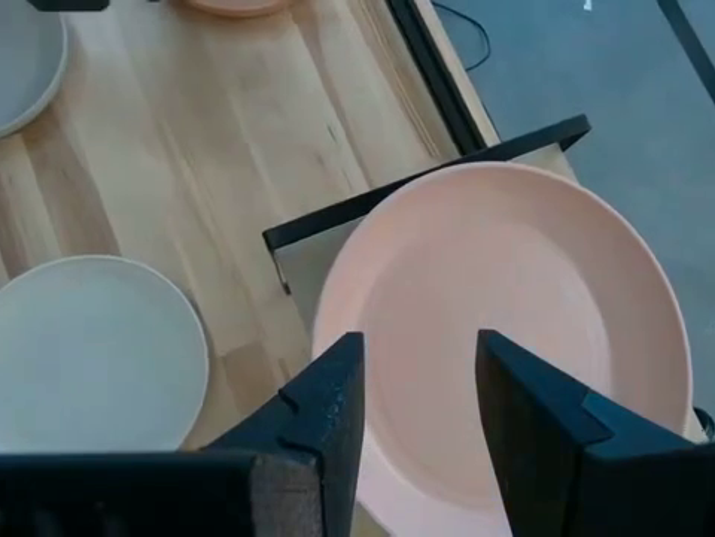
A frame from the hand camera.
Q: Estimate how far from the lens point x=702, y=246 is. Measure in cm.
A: Depth: 142.4 centimetres.
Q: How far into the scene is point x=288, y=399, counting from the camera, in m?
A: Approximately 0.072 metres.
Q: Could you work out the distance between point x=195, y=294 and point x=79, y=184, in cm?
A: I get 14.2 centimetres.
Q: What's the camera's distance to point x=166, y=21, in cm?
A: It's about 46.7 centimetres away.
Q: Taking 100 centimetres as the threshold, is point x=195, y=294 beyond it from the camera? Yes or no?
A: No.
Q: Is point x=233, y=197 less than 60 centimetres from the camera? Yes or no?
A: Yes.
